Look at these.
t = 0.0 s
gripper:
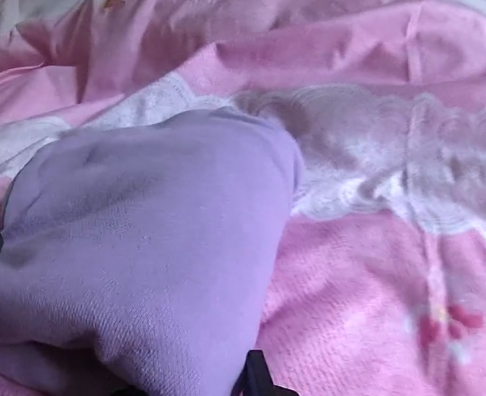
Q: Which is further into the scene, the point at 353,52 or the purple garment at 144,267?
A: The farther one is the point at 353,52.
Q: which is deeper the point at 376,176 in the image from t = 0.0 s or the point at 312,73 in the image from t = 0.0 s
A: My answer is the point at 312,73 in the image from t = 0.0 s.
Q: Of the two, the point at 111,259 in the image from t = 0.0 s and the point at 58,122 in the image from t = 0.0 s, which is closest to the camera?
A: The closer one is the point at 111,259 in the image from t = 0.0 s.
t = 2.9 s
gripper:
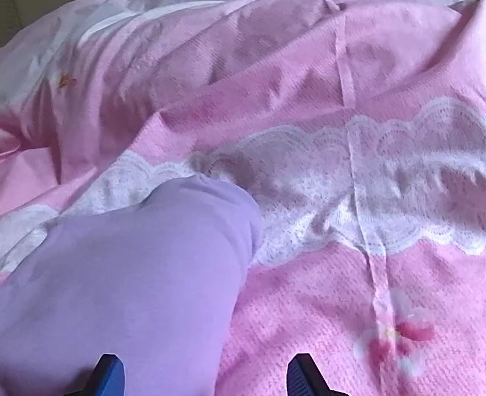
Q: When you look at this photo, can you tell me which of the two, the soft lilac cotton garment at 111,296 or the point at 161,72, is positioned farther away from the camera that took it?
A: The more distant is the point at 161,72.
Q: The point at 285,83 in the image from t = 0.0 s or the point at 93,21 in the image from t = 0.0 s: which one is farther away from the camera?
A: The point at 93,21 in the image from t = 0.0 s, by depth.
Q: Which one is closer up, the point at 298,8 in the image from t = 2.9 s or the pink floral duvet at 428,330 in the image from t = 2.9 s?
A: I'd say the pink floral duvet at 428,330 in the image from t = 2.9 s.
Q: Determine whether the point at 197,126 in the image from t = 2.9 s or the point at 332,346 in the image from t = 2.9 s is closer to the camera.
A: The point at 332,346 in the image from t = 2.9 s is closer to the camera.
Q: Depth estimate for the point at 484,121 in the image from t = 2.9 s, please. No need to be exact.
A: Maybe 234 millimeters.
